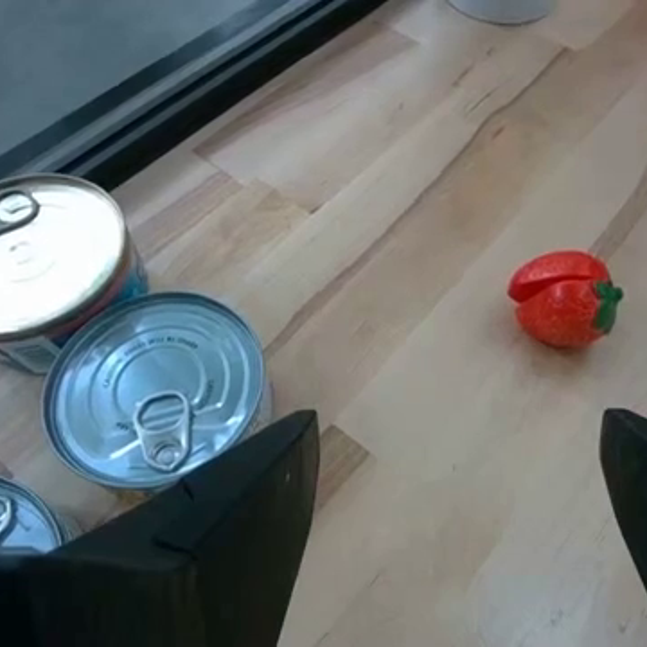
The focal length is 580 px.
- distance from fingertips to the small red tomato-like fruit at (559,266) (cm): 17.3
